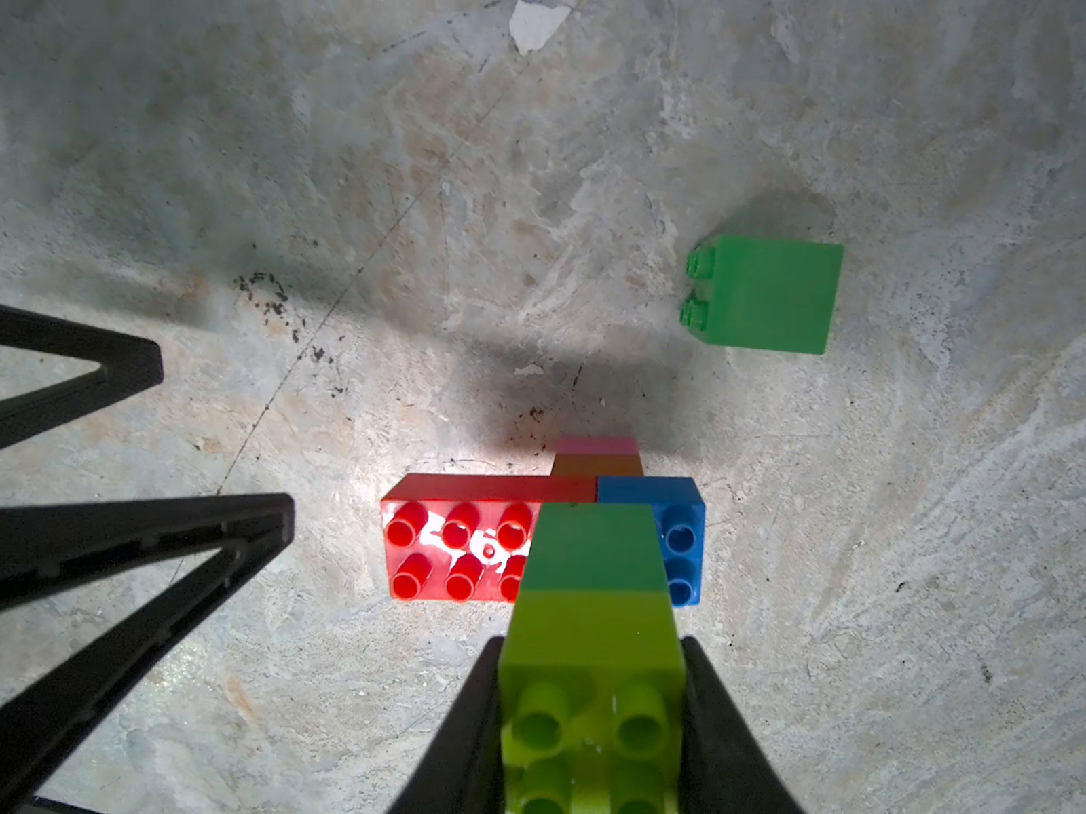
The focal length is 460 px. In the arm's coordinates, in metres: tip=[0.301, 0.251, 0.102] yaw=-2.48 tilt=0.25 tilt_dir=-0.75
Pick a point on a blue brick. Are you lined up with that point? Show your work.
Blue brick: pixel (672, 496)
Where the gripper would land: (585, 663)
Error right in the image ≈ 0.024 m
Error up in the image ≈ 0.016 m
Image right, in the arm's axes = (cos(yaw), sin(yaw)) = (cos(-2.48), sin(-2.48)) = (-0.789, -0.614)
Image up, in the arm's axes = (-sin(yaw), cos(yaw)) = (0.614, -0.789)
Move = error right × image right + error up × image up = 0.024 × (-0.789, -0.614) + 0.016 × (0.614, -0.789) = (-0.009, -0.027) m
Target = tip + move = (0.301, 0.251) + (-0.009, -0.027) = (0.292, 0.224) m
Distance to move = √((-0.009)² + (-0.027)²) = 0.028 m
Lined up (within 0.02 m)? 0.028 ≥ 0.02, so no
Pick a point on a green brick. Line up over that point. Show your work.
Green brick: pixel (762, 298)
Where the gripper would land: (585, 663)
Error right in the image ≈ 0.053 m
Error up in the image ≈ 0.069 m
Image right, in the arm's axes = (cos(yaw), sin(yaw)) = (cos(-2.48), sin(-2.48)) = (-0.789, -0.614)
Image up, in the arm's axes = (-sin(yaw), cos(yaw)) = (0.614, -0.789)
Move = error right × image right + error up × image up = 0.053 × (-0.789, -0.614) + 0.069 × (0.614, -0.789) = (0.001, -0.087) m
Target = tip + move = (0.301, 0.251) + (0.001, -0.087) = (0.302, 0.164) m
Distance to move = √(0.001² + (-0.087)²) = 0.087 m
Lined up before moving (within 0.02 m)? 0.087 ≥ 0.02, so no
